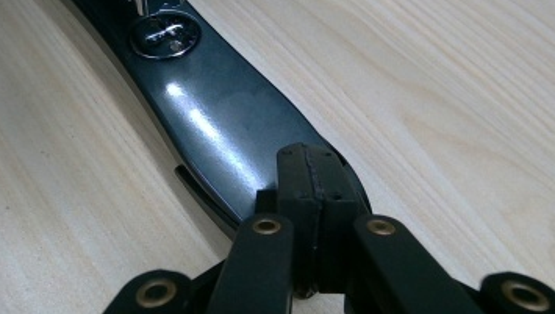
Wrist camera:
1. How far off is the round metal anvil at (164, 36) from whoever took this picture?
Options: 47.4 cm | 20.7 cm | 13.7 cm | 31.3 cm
13.7 cm
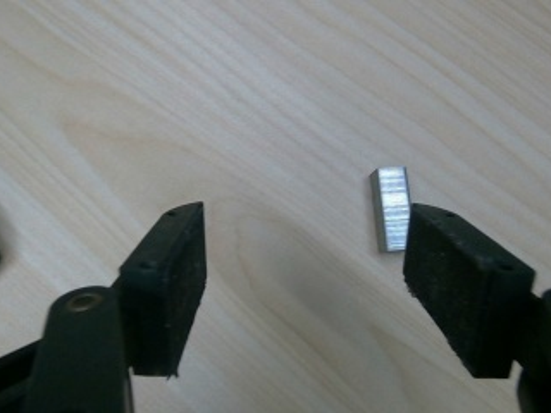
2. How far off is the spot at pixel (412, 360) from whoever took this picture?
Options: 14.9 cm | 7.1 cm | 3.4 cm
14.9 cm
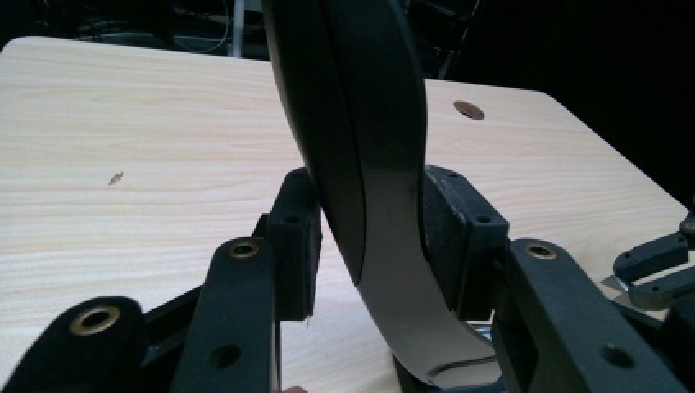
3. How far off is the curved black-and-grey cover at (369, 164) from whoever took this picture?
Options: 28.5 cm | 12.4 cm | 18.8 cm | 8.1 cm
8.1 cm
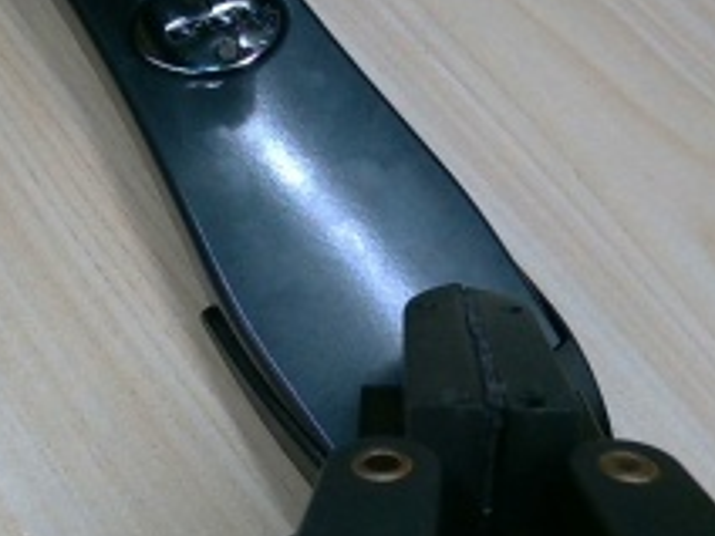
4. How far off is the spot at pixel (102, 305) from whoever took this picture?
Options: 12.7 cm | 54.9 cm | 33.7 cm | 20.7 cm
12.7 cm
